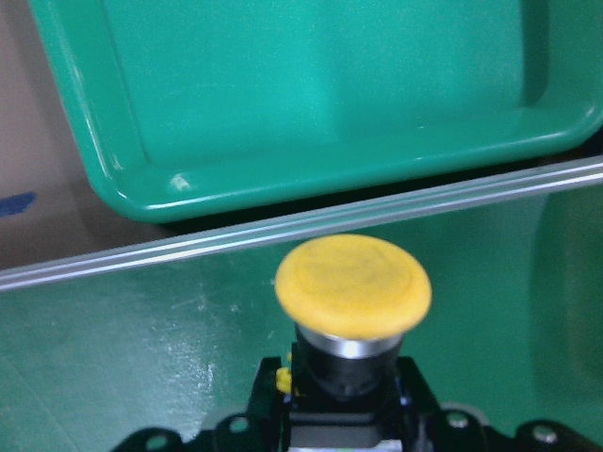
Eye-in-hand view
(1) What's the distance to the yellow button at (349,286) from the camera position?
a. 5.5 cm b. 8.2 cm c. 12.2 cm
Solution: c.
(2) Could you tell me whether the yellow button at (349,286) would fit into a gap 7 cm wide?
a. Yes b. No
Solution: a.
